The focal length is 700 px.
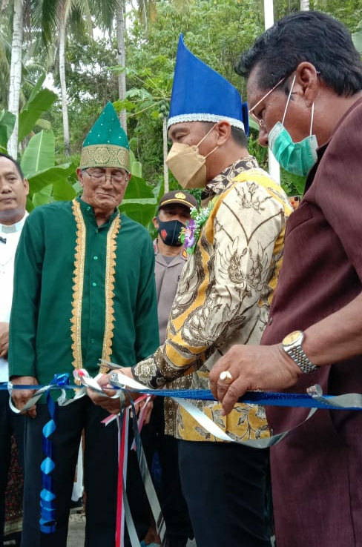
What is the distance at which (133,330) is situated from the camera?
3.55 m

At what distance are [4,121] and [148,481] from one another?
25.7ft

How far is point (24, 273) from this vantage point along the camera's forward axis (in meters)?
3.42

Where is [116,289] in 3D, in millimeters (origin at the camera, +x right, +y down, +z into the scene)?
(-321, 80, 3506)

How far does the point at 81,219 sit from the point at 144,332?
0.66m

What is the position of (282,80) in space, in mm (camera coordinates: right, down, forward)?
(289, -547, 1983)

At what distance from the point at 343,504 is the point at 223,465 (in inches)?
33.3

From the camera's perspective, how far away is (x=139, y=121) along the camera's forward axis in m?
22.7

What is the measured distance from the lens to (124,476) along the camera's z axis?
271 cm

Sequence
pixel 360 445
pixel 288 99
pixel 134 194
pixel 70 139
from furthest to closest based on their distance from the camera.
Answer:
pixel 70 139 > pixel 134 194 > pixel 288 99 > pixel 360 445

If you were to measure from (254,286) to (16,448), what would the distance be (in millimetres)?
2442

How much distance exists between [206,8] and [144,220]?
53.9 ft

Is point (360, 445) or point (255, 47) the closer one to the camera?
point (360, 445)

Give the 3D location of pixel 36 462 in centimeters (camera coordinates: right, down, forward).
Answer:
(-68, 89, 331)

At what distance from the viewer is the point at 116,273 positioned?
3.52 meters

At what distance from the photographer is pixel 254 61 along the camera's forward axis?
210 centimetres

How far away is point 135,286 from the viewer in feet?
11.8

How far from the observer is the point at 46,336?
133 inches

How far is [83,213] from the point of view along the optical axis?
3617mm

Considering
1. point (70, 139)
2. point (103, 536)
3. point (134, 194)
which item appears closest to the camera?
point (103, 536)

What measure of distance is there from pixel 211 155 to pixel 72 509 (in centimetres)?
336

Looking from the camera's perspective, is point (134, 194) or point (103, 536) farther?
point (134, 194)

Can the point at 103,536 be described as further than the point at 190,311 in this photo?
Yes
